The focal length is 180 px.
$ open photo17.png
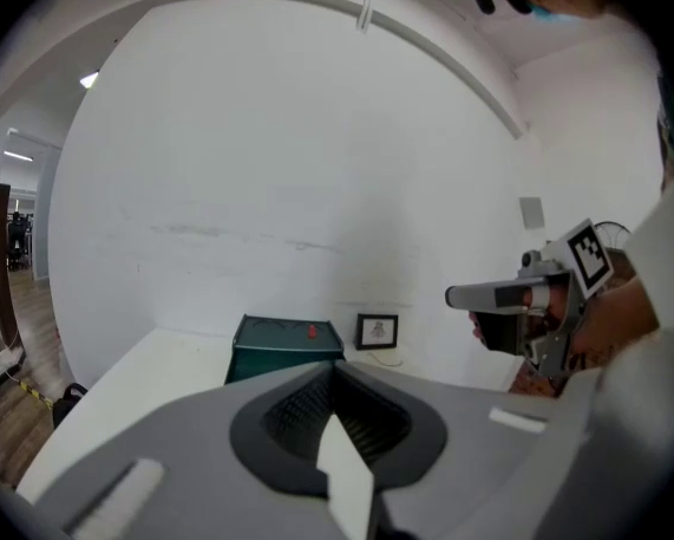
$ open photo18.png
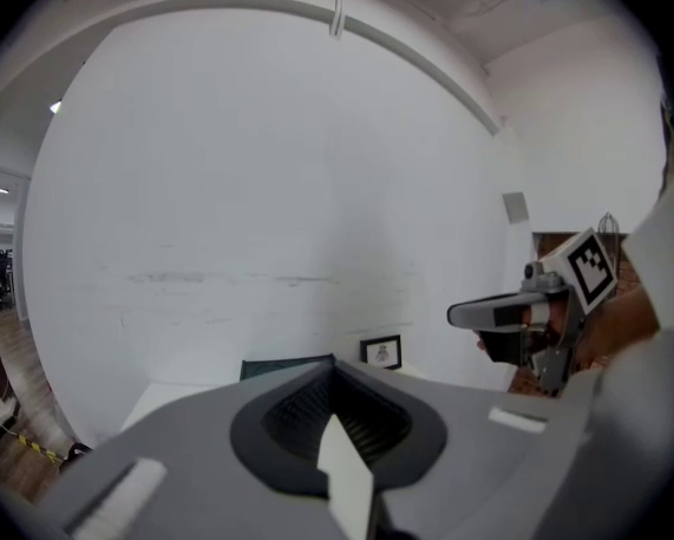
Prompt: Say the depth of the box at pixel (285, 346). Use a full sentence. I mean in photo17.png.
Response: From the lens, the box at pixel (285, 346) is about 34.4 cm away.

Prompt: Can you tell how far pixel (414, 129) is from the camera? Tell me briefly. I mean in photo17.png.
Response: By my estimate, pixel (414, 129) is 51.0 cm from the camera.

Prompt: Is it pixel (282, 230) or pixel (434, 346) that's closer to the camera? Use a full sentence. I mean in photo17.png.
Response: Out of pixel (282, 230) and pixel (434, 346), closest to the camera is pixel (282, 230).

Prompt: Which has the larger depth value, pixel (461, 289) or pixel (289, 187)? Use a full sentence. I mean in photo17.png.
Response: Between pixel (461, 289) and pixel (289, 187), the object deeper in the scene is pixel (289, 187).

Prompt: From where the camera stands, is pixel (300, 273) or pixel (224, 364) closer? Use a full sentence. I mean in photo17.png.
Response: Of pixel (224, 364) and pixel (300, 273), the one nearer the lens is pixel (224, 364).

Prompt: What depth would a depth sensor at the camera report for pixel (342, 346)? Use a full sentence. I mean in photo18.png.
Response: From where the picture was taken, pixel (342, 346) is about 47.7 cm away.

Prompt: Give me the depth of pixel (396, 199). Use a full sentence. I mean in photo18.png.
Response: Seen from the camera, pixel (396, 199) lies at a depth of 52.0 cm.

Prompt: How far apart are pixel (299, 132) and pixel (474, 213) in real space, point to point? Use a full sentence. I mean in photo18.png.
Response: Measured point to point, pixel (299, 132) and pixel (474, 213) are 83.7 cm apart.

